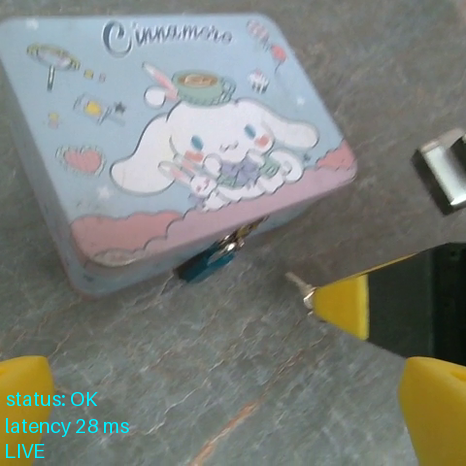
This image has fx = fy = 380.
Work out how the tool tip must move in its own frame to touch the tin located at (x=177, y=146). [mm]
left 24; up 29; forward 117
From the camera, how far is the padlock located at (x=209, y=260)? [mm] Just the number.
220
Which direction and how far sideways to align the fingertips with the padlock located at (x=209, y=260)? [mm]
left 10
